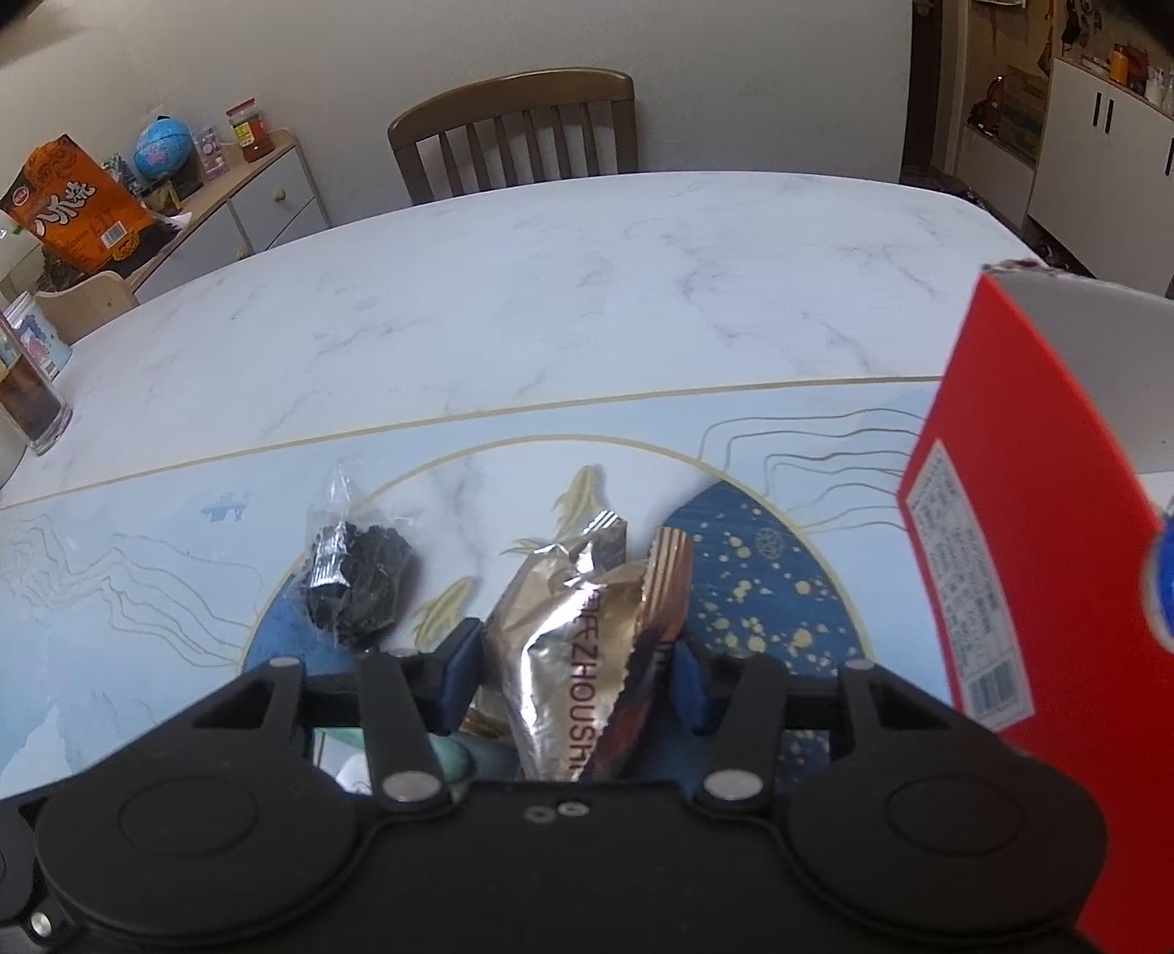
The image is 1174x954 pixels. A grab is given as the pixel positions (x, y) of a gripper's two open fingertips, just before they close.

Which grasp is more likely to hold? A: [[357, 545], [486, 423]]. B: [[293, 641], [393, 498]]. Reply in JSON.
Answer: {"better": "B", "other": "finger_hits_object"}

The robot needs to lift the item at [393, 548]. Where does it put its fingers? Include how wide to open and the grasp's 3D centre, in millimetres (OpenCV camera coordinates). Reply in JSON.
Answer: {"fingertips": [[296, 532], [437, 613]], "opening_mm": 82, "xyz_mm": [-84, 27, 199]}

